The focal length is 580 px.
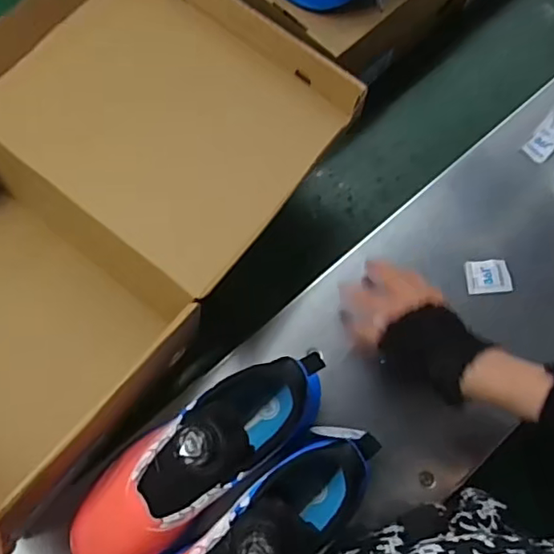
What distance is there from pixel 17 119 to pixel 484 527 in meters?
0.550

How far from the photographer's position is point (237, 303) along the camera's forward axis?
650 mm

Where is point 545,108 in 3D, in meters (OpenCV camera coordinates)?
(0.304, -0.190, 0.656)

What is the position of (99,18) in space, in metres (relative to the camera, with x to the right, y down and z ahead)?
(-0.180, -0.263, 0.597)

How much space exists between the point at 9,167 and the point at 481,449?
549 mm

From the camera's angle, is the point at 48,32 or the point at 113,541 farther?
the point at 48,32

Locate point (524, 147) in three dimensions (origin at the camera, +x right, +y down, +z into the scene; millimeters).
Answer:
(277, -145, 649)

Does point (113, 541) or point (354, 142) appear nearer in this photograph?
point (113, 541)

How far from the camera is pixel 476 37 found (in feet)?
2.405

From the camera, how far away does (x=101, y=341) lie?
1.970 feet

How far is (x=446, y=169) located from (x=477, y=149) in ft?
0.144

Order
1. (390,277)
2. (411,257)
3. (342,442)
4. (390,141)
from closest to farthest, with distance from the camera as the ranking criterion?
(342,442), (390,277), (411,257), (390,141)

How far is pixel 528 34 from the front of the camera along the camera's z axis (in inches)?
28.48

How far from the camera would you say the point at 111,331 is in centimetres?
60.3

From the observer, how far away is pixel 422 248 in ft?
2.047

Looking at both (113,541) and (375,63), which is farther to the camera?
(375,63)

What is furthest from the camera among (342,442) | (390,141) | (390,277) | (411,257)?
(390,141)

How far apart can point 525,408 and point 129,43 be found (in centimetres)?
51.2

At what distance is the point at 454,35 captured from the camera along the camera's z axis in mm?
728

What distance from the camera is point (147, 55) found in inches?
24.13

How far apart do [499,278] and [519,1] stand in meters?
0.404

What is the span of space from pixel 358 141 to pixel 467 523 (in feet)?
1.422

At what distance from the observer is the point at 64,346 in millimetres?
601
